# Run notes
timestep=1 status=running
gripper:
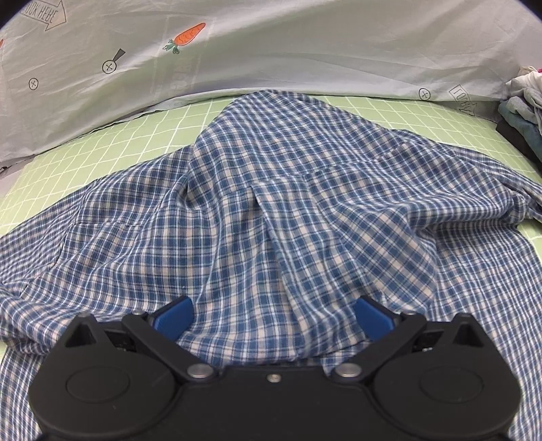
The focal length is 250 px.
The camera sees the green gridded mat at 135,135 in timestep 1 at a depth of 31.4cm.
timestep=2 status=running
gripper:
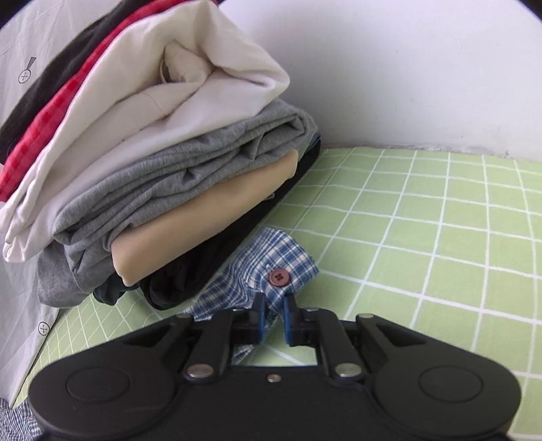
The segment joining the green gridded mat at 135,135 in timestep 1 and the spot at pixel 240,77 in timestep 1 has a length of 19.7cm.
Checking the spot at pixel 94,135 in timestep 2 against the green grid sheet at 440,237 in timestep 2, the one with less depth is the spot at pixel 94,135 in timestep 2.
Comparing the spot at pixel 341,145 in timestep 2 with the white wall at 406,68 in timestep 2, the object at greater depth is the spot at pixel 341,145 in timestep 2.
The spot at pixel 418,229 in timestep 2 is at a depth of 19.3cm.
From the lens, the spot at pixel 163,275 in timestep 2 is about 23.3cm away.
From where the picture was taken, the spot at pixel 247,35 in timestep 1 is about 30.6cm away.
